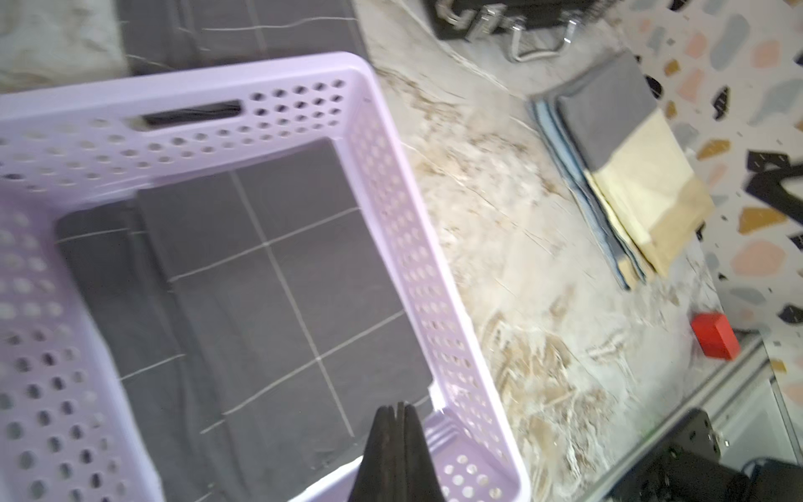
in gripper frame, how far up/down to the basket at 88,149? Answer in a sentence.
Shift 6.4 cm up.

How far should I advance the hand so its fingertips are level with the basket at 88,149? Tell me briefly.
Close to 12.7 cm.

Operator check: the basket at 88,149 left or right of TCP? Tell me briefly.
Left, judging by the image.

